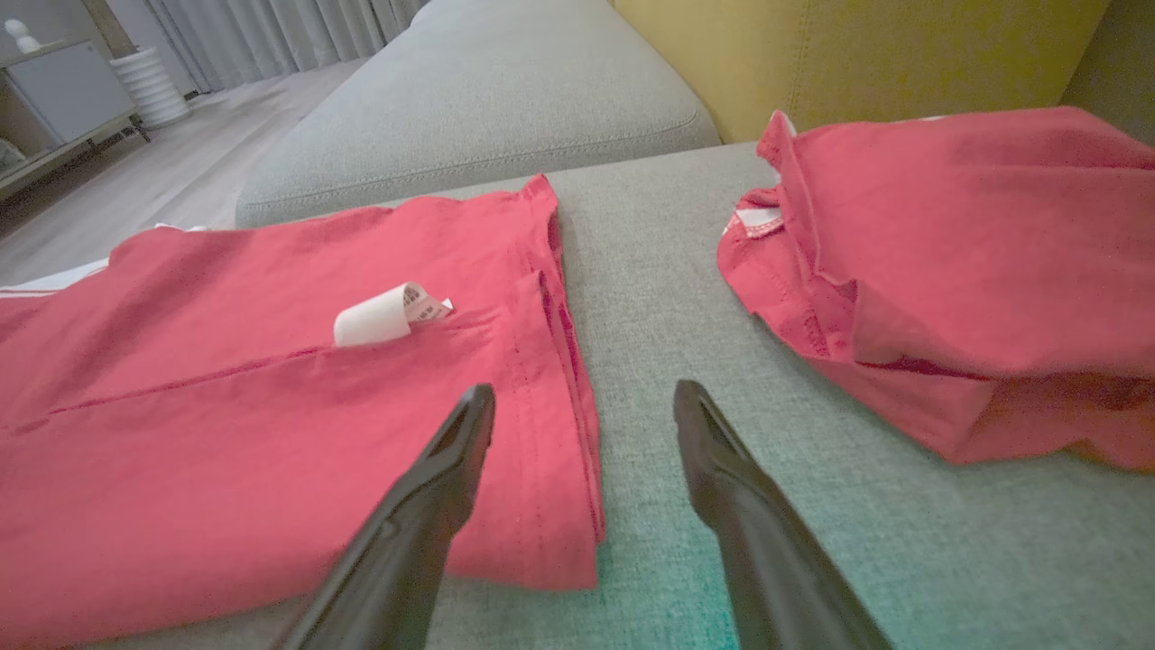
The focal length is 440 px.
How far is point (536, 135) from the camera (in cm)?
44.7
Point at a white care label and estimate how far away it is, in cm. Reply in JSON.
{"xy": [388, 315], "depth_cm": 15.3}
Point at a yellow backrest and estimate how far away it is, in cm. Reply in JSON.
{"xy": [857, 54], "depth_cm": 36.5}
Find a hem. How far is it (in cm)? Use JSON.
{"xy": [568, 358], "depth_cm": 14.9}
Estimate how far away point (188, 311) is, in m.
0.208
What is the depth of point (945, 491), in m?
0.116
